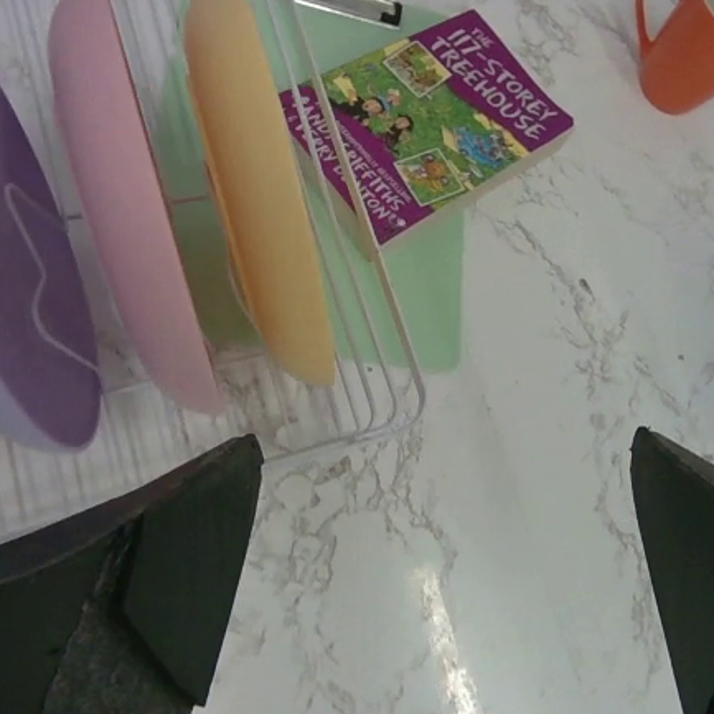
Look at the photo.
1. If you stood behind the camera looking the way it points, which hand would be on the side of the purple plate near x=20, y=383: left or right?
left
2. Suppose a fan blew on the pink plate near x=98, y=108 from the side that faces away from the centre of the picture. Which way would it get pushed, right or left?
right
